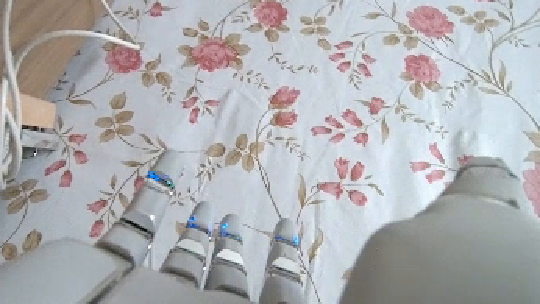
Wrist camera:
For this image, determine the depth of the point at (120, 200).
Approximately 365 millimeters
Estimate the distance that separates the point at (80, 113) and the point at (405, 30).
Approximately 449 millimeters
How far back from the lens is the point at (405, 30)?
Approximately 537 millimeters
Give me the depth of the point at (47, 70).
Approximately 408 millimeters
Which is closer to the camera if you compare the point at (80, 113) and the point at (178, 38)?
The point at (80, 113)
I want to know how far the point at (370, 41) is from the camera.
Approximately 521 millimeters
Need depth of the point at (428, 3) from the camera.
Approximately 571 millimeters
